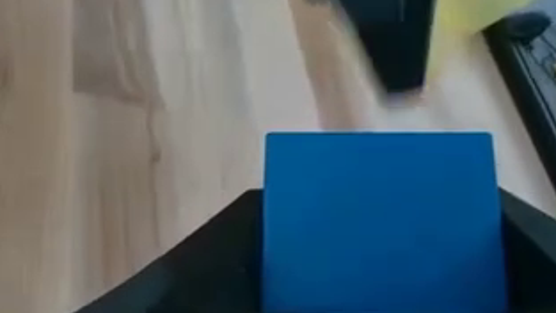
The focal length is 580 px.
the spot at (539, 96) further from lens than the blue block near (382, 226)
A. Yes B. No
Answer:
A.
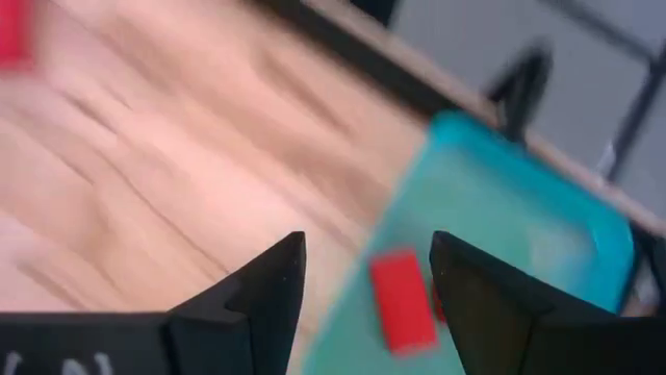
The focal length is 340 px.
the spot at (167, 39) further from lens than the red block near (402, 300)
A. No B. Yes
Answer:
B.
